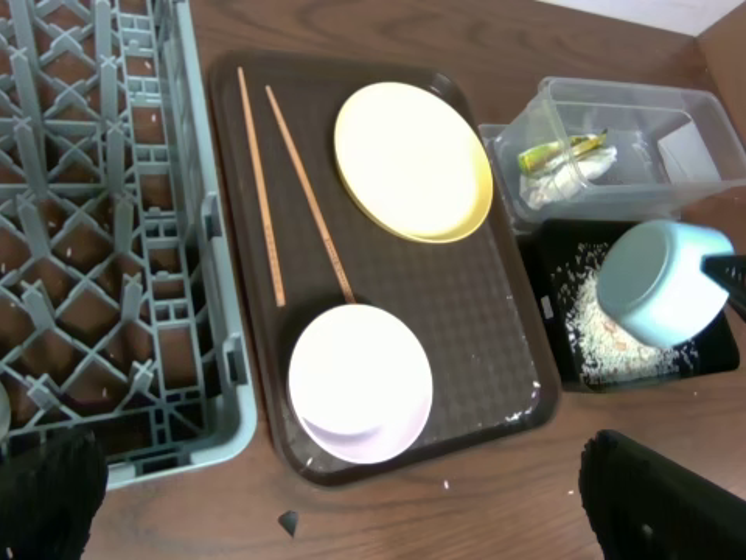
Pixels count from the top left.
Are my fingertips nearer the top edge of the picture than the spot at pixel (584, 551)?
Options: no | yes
yes
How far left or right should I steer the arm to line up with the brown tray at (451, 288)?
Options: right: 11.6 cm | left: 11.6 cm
right: 11.6 cm
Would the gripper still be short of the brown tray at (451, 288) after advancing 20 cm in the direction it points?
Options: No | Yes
Yes
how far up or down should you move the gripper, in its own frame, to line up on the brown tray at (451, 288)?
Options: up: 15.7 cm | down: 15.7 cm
down: 15.7 cm
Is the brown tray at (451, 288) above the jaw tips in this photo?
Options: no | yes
yes
